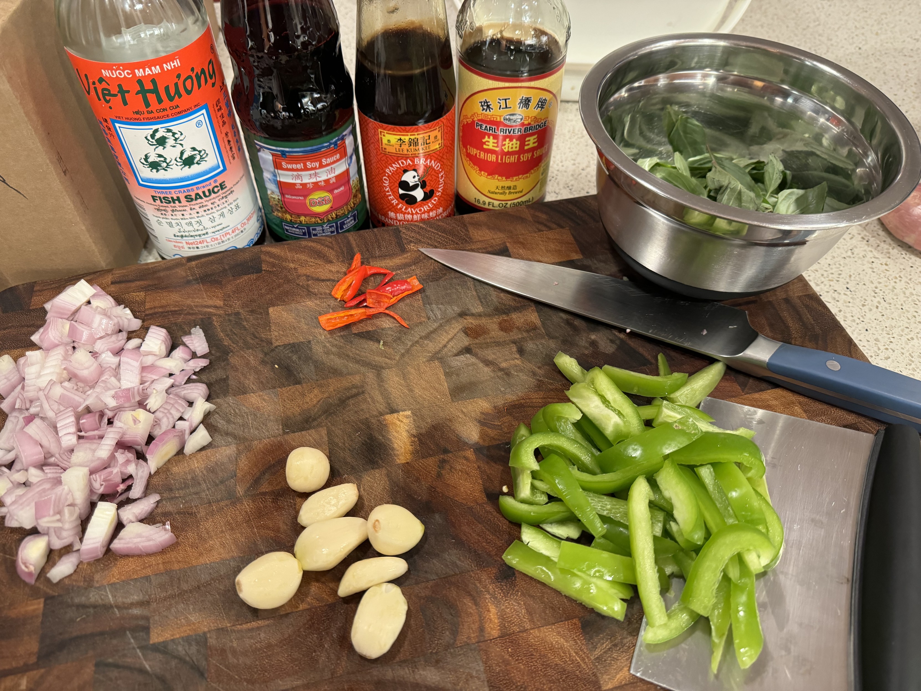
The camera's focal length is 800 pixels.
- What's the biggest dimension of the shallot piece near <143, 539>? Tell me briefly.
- 3.0 centimeters.
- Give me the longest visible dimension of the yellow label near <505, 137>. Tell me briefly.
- I make the yellow label near <505, 137> about 7.4 centimeters.
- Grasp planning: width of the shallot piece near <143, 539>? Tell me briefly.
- Maybe 1.4 centimeters.
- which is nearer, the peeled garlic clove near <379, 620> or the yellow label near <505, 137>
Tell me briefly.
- the peeled garlic clove
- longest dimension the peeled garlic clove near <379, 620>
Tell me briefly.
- 3.2 centimeters.
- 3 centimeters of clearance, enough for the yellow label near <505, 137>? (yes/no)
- no
